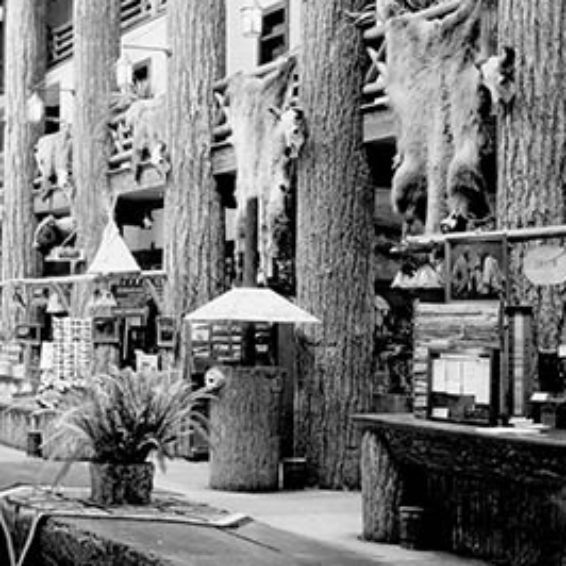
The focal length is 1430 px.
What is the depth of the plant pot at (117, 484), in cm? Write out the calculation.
Edge pixels: (90, 484), (154, 484)
Actual span ≈ 29.5 cm
Span in the image = 154 - 90 = 64 px
Distance = focal length * actual span / span in the image = 1430 * 29.5 / 64 = 659.1 cm
